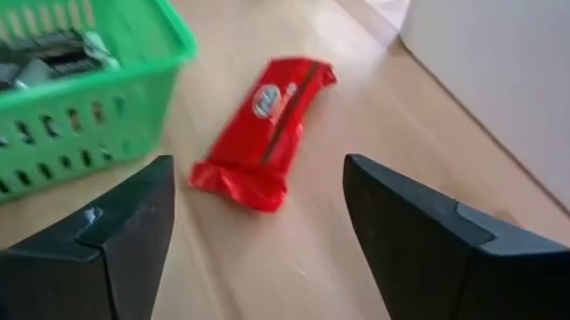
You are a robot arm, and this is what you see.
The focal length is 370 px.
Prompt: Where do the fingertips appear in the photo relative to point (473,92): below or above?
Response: In the photo, the fingertips are below point (473,92).

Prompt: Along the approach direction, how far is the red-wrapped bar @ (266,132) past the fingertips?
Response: That'd be 1.6in.

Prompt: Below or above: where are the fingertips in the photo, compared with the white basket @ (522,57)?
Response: In the photo, the fingertips are below the white basket @ (522,57).

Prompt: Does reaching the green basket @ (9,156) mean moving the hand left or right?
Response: It's left for the green basket @ (9,156).

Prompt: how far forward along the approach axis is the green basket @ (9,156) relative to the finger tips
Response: Roughly 0.2in.

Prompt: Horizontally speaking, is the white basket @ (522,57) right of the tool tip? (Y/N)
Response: Y.

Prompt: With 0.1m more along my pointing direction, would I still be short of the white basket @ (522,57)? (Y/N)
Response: N.

